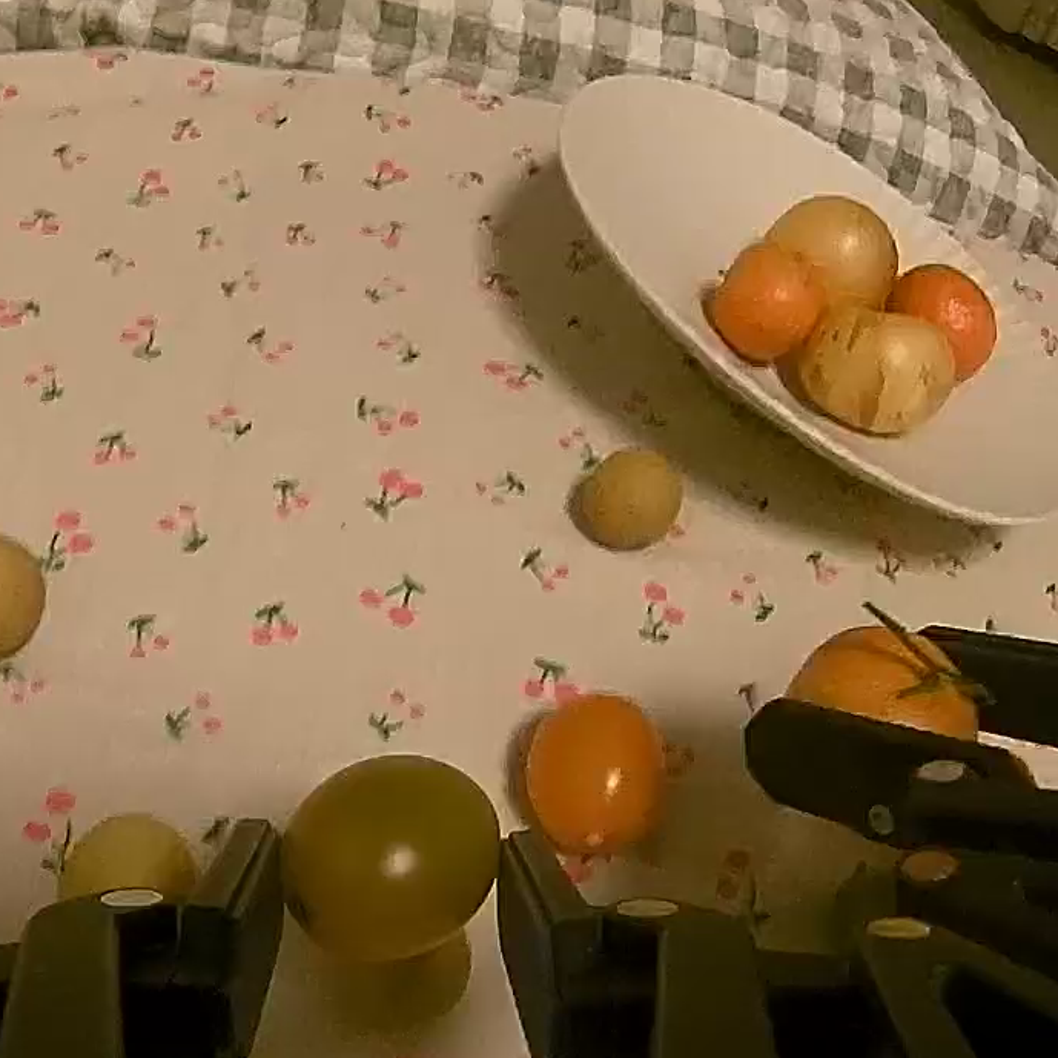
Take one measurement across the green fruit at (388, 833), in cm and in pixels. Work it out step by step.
Actual span ≈ 2.8 cm
Endpoints: (379, 756), (404, 958)
Span in pixels = √((404 − 379)² + (958 − 756)²) = 204 px
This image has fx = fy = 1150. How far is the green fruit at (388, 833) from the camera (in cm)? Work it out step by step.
Depth = focal length × actual span / span in pixels = 1150 × 2.8 / 204 = 15.8 cm
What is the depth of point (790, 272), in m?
0.34
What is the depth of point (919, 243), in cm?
41.0
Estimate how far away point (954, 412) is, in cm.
36.7
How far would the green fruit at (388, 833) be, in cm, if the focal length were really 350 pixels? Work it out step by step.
Depth = focal length × actual span / span in pixels = 350 × 2.8 / 204 = 4.8 cm
